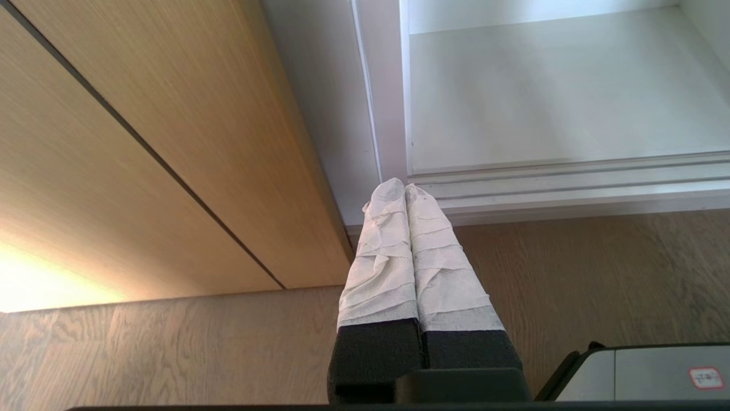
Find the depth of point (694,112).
83.1 cm
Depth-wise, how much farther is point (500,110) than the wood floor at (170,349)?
12.5 cm
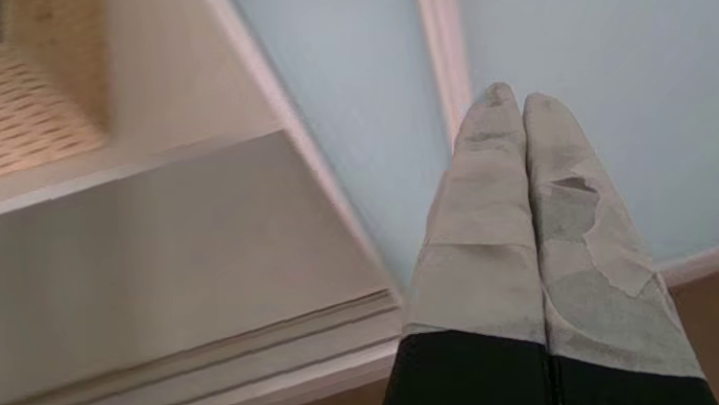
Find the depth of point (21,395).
102.5 cm
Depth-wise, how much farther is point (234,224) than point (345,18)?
65.8 cm
